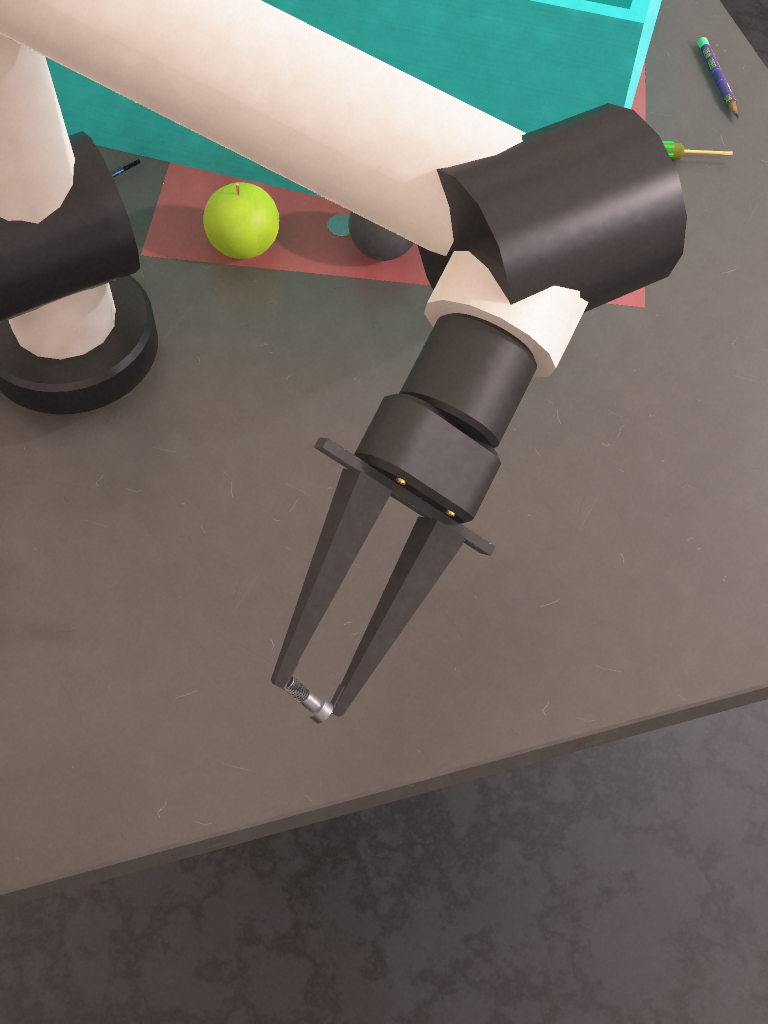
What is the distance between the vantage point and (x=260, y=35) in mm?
596

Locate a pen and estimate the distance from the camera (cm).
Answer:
(718, 75), 108.3 cm

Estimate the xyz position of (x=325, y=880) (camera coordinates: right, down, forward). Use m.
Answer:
(-0.068, 0.429, 1.364)

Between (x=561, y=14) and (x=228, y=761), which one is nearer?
(x=228, y=761)

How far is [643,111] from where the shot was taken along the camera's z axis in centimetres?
106.7

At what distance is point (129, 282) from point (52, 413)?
118mm

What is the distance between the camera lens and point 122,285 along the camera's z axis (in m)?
0.90

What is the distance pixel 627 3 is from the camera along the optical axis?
1.15m

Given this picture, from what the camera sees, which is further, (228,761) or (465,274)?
(228,761)

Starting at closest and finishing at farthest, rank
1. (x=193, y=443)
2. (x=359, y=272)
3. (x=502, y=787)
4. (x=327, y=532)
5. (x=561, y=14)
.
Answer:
(x=327, y=532) < (x=561, y=14) < (x=193, y=443) < (x=359, y=272) < (x=502, y=787)

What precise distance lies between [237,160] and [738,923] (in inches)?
39.42

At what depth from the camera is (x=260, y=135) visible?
60.9 cm

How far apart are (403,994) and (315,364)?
2.506 ft

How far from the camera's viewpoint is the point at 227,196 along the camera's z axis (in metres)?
0.92

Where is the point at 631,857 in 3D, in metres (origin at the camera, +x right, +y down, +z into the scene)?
(0.292, 0.408, 1.386)

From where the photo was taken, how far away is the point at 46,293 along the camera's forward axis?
0.78 m

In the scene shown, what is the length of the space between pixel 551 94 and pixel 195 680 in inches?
19.14

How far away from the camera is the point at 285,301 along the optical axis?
3.073ft
